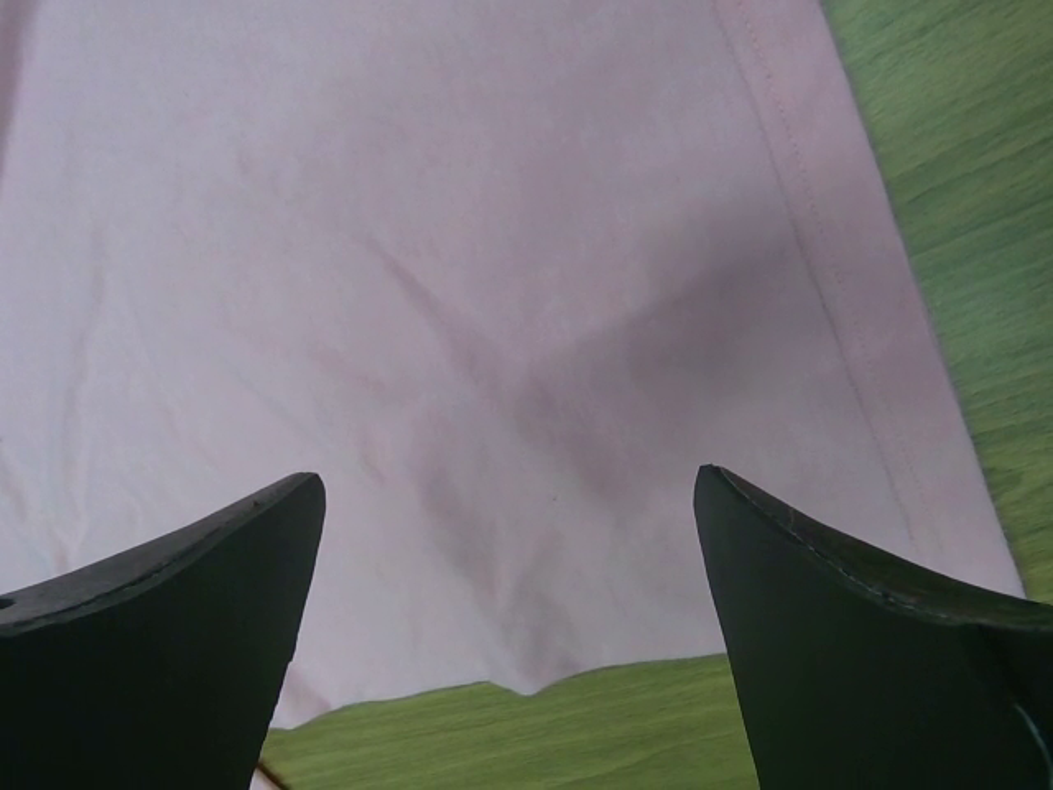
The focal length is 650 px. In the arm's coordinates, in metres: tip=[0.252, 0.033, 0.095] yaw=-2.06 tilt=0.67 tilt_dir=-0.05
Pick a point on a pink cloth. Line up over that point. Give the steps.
Pink cloth: pixel (494, 329)
Where the gripper would land: (584, 399)
Gap right in the picture ≈ -0.031 m
Gap up in the picture ≈ 0.022 m
Picture right, in the arm's axes = (cos(yaw), sin(yaw)) = (cos(-2.06), sin(-2.06)) = (-0.470, -0.883)
Picture up, in the arm's axes = (-sin(yaw), cos(yaw)) = (0.883, -0.470)
Move = gap right × picture right + gap up × picture up = -0.031 × (-0.470, -0.883) + 0.022 × (0.883, -0.470) = (0.034, 0.017) m
New position = tip + move = (0.252, 0.033) + (0.034, 0.017) = (0.286, 0.050) m
Length of the move = √(0.034² + 0.017²) = 0.038 m
Lined up to begin with (within 0.02 m)? 0.038 ≥ 0.02, so no
